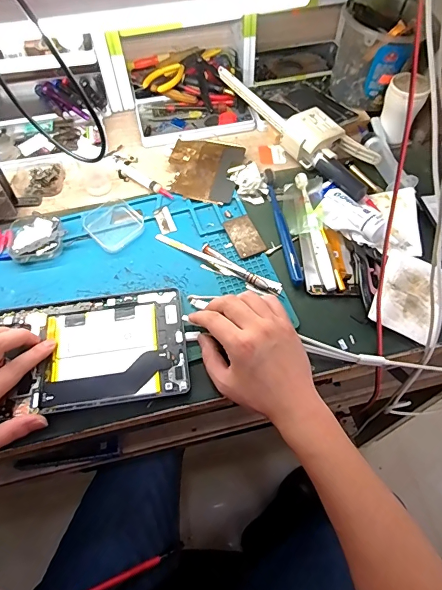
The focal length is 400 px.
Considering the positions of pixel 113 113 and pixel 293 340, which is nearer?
pixel 293 340

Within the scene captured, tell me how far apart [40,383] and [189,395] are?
15.2 cm

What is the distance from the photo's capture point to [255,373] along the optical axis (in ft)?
1.231

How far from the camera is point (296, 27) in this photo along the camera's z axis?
718mm

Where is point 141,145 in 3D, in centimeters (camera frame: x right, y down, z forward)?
(-12.2, -23.0, 62.2)

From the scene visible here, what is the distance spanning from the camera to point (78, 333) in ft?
1.454

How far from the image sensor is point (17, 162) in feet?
1.924

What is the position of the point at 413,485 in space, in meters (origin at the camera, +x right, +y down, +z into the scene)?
(0.541, 0.535, 1.133)

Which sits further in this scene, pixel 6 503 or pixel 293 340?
pixel 6 503

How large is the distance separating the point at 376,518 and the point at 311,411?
0.317 ft

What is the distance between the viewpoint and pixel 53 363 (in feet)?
1.391

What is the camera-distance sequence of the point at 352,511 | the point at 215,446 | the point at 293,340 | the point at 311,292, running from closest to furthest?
1. the point at 352,511
2. the point at 293,340
3. the point at 311,292
4. the point at 215,446

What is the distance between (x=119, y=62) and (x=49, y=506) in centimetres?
105.5

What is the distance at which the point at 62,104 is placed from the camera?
650 mm

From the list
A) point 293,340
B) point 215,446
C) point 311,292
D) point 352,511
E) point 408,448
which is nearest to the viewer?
point 352,511

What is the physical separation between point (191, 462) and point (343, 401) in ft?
1.862

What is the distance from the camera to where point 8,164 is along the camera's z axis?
0.581 m

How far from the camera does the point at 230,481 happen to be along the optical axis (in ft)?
3.346

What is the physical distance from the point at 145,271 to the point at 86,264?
0.074 m

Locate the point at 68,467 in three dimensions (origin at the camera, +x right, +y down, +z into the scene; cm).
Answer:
(-19.6, 22.2, 51.9)

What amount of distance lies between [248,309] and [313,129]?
0.990ft

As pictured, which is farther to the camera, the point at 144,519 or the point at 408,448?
the point at 408,448

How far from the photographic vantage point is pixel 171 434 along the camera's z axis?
1.769 feet
